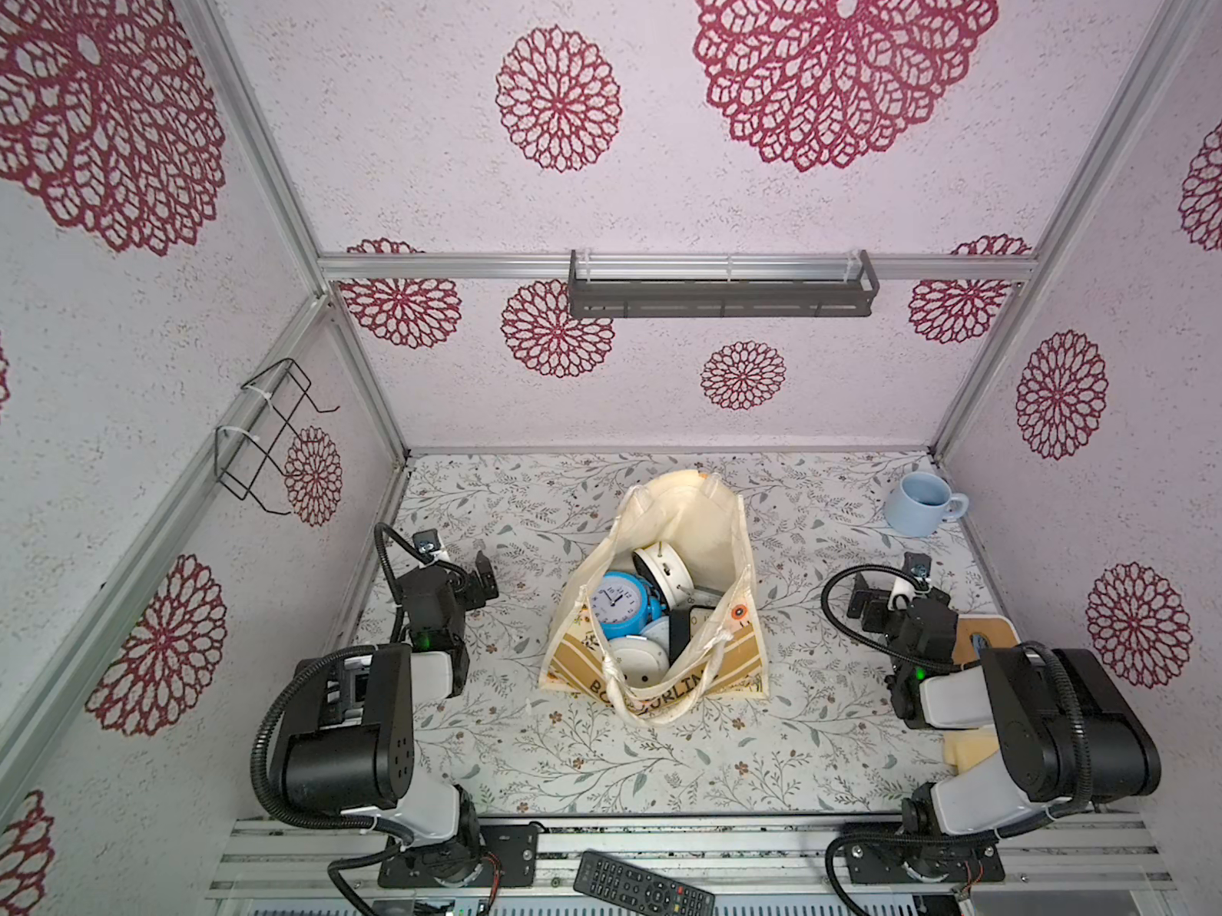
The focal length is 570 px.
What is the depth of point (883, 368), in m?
1.128
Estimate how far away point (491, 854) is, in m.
0.745
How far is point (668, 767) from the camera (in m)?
0.831
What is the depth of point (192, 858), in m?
0.717
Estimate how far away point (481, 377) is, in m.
1.131
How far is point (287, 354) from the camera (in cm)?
85.4
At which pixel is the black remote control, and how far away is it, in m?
(597, 874), 0.723 m
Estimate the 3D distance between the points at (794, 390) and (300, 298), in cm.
90.6
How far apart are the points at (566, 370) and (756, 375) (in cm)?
37.9
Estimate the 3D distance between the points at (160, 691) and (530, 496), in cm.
63.9
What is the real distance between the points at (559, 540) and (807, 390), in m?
0.585
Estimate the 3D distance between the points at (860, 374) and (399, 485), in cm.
98.0
